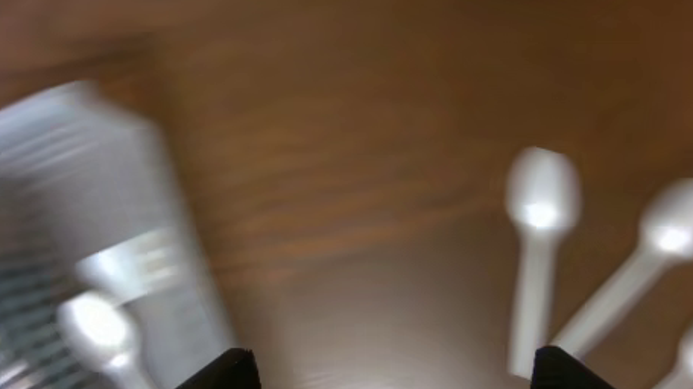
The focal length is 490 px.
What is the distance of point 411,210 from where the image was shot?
0.37m

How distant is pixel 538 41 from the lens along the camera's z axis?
354mm

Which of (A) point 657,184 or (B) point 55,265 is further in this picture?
(B) point 55,265

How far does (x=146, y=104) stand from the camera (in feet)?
1.32

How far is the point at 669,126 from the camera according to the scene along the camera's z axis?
33.8cm

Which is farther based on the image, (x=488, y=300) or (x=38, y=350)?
(x=38, y=350)

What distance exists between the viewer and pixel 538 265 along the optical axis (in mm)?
353

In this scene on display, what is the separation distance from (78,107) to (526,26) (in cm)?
35.4

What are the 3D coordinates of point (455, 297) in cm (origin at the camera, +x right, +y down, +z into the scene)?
(8.2, 7.7, 36.3)

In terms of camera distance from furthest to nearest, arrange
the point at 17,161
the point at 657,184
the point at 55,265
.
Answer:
the point at 55,265 → the point at 17,161 → the point at 657,184

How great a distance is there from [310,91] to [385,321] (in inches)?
7.23

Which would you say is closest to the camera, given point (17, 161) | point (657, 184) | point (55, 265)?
point (657, 184)

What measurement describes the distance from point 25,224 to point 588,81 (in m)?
0.43

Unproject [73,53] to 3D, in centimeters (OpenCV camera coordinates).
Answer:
(-21.6, -11.2, 41.2)

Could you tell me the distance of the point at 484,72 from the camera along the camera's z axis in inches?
14.19

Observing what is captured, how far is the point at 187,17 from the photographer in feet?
1.30

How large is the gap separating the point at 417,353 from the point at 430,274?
61 millimetres

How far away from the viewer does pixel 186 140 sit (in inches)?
15.65

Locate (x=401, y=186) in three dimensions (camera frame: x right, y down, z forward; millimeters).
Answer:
(43, -6, 370)

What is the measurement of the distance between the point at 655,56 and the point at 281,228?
0.30 metres

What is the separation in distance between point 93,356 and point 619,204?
41.8 centimetres

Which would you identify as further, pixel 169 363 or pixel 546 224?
pixel 169 363

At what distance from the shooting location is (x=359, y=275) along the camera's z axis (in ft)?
1.23
